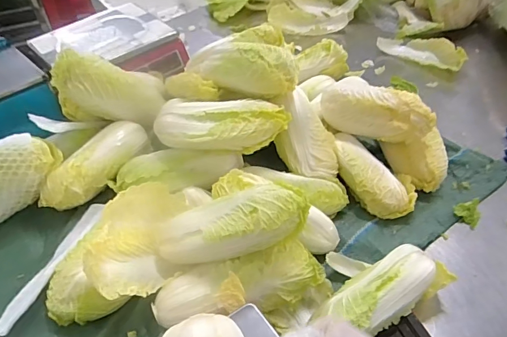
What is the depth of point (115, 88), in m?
0.794
